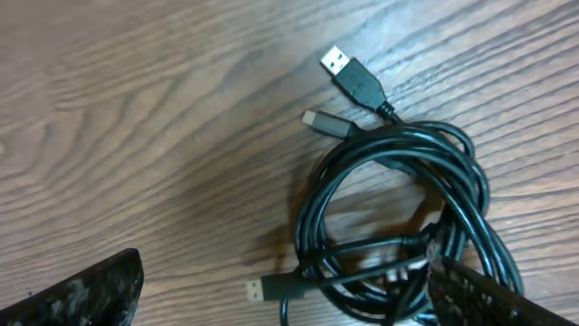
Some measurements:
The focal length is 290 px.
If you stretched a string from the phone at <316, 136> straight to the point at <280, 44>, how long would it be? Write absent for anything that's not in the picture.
absent
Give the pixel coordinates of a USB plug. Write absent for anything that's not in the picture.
<348, 72>
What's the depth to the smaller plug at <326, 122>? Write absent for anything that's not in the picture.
approximately 6.5 inches
